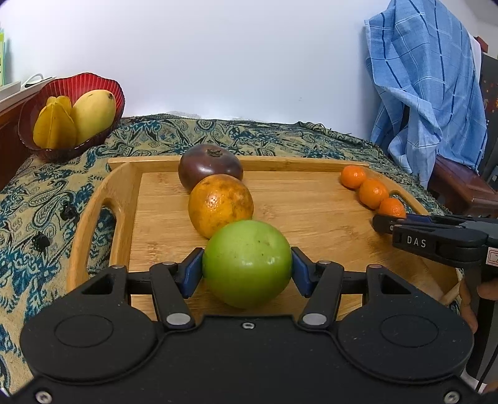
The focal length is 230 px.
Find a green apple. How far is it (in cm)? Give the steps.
Location: (248, 257)
Edges: (202, 264), (291, 264)
Span in the image = 291 − 202 = 89 px
True span ≈ 5.1 cm
Depth = focal length × true span / span in the image = 230 × 5.1 / 89 = 13.2 cm
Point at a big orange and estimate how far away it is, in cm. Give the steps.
Location: (220, 199)
Edges: (189, 216), (247, 189)
Span in the image = √((247 − 189)² + (216 − 189)²) = 64 px
True span ≈ 5.1 cm
Depth = focal length × true span / span in the image = 230 × 5.1 / 64 = 18.3 cm
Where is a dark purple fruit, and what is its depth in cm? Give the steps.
Location: (201, 162)
Edges: (178, 172), (236, 158)
Span in the image = √((236 − 178)² + (172 − 158)²) = 60 px
True span ≈ 6.1 cm
Depth = focal length × true span / span in the image = 230 × 6.1 / 60 = 23.4 cm
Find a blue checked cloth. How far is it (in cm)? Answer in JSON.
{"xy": [420, 61], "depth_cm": 45.7}
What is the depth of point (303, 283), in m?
0.11
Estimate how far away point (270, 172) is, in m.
0.30
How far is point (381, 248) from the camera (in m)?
0.22
